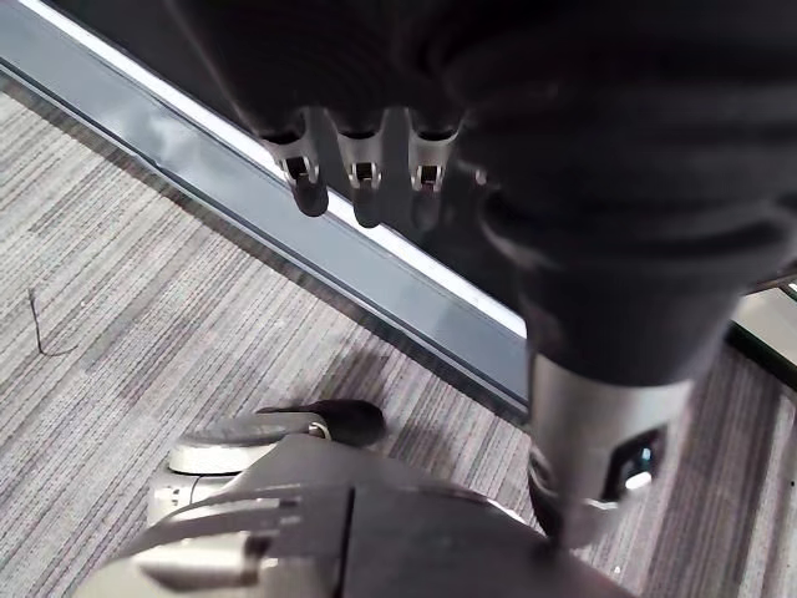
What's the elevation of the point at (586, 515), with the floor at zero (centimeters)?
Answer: 47.7
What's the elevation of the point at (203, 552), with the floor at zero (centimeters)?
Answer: 44.2
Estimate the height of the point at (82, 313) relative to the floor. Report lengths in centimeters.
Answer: 0.0
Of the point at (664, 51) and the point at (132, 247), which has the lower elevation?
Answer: point at (132, 247)
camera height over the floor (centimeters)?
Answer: 56.9
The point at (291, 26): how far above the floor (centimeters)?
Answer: 51.6
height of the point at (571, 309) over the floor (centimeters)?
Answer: 51.3
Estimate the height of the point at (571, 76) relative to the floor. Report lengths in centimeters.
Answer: 53.5
